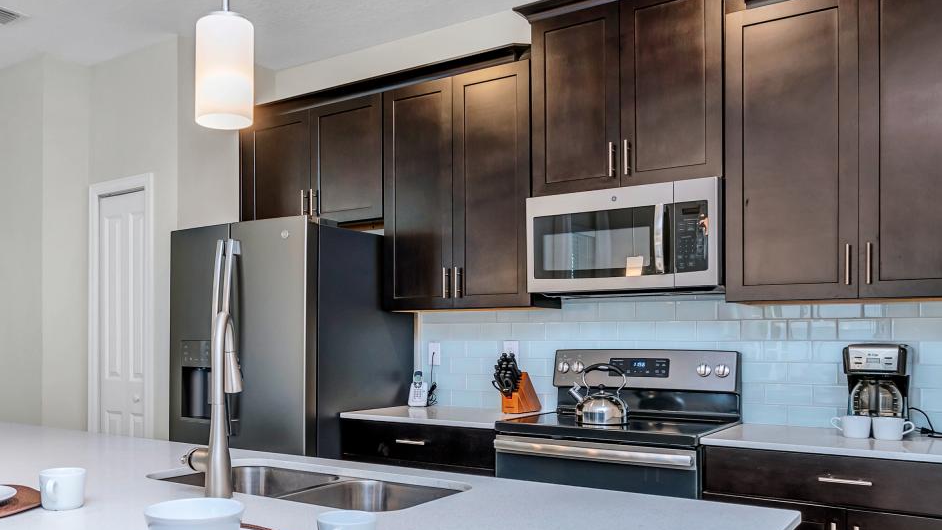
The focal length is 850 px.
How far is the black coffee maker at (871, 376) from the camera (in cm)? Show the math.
Edge pixels: (875, 342), (875, 416)
True size ≈ 24.7 cm
Size in pixels = 416 - 342 = 74 px
Depth = focal length · true size / size in pixels = 850 · 24.7 / 74 = 283.7 cm
